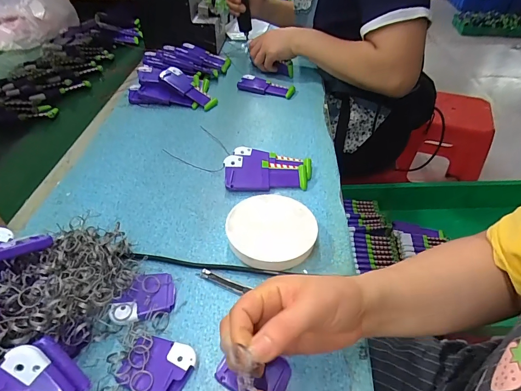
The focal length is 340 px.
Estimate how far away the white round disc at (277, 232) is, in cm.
41.2
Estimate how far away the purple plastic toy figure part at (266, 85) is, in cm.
72.8
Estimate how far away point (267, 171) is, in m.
0.491
